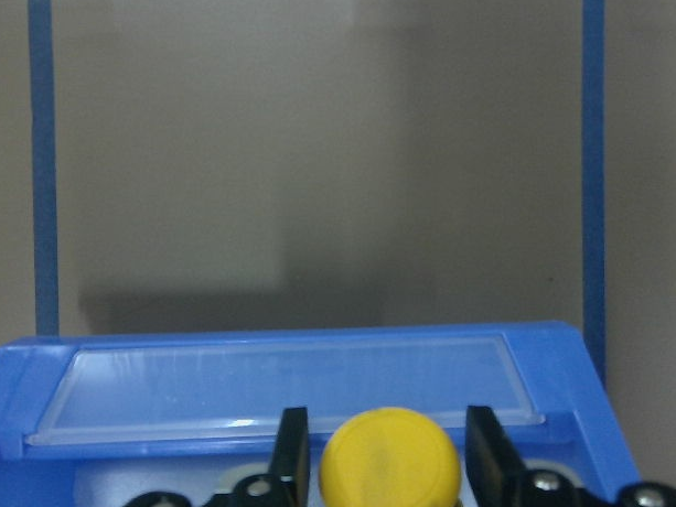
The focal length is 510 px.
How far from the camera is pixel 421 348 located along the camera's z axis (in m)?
0.174

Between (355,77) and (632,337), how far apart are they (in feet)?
0.556

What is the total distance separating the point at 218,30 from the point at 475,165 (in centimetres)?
12.8

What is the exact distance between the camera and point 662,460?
0.227 meters

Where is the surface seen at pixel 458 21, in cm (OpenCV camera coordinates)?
(5.3, -10.3, 22.6)

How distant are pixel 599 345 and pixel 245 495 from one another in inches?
7.10

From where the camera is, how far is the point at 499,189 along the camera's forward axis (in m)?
0.226

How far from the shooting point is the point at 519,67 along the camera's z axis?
0.226 meters

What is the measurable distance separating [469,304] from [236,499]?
0.476ft

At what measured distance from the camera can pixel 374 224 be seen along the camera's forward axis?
22.5 cm

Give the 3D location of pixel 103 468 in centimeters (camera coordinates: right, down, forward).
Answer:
(-8.9, 8.2, 19.4)

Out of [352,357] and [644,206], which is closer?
[352,357]

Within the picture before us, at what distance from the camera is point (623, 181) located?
0.744 feet

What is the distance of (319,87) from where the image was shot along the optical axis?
0.738 ft

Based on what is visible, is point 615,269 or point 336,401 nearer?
point 336,401

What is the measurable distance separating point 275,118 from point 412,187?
0.068 metres

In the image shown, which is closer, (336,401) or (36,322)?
(336,401)

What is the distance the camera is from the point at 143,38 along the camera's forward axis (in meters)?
0.224

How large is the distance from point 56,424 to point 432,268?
15.2 cm

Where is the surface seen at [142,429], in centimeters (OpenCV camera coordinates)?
(-5.9, 5.3, 15.6)

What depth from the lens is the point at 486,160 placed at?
0.741 ft
